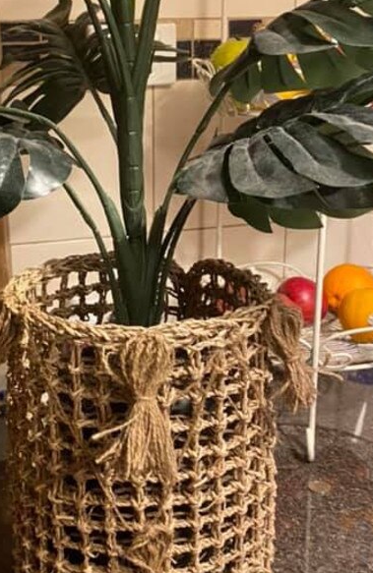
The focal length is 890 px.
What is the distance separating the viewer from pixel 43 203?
118 cm

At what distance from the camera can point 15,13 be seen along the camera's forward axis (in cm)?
111

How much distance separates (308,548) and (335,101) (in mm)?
473

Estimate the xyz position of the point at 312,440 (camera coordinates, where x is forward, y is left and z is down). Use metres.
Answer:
(1.08, -0.15, 0.19)

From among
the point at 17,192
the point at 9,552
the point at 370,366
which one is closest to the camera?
the point at 17,192

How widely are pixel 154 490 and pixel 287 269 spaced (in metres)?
0.71

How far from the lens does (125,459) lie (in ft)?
2.16

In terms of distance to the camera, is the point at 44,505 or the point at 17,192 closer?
the point at 17,192

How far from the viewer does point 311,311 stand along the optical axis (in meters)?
1.21

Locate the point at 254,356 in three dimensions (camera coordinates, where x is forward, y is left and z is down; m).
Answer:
(0.72, -0.06, 0.06)

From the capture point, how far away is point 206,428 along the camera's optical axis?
706 mm

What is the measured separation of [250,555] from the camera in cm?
77

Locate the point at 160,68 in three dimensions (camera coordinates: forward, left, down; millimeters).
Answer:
(1191, 35, -295)

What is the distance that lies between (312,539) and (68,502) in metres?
0.34

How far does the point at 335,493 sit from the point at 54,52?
0.59m

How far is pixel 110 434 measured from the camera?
2.24 ft

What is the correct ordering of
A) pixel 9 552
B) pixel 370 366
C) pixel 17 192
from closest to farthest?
pixel 17 192
pixel 9 552
pixel 370 366

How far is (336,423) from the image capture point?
1.20m

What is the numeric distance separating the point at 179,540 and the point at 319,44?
406mm

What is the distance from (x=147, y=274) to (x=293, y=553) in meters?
0.36

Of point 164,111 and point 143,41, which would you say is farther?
point 164,111

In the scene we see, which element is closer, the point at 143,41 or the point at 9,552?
the point at 143,41

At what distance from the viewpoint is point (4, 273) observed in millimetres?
1180
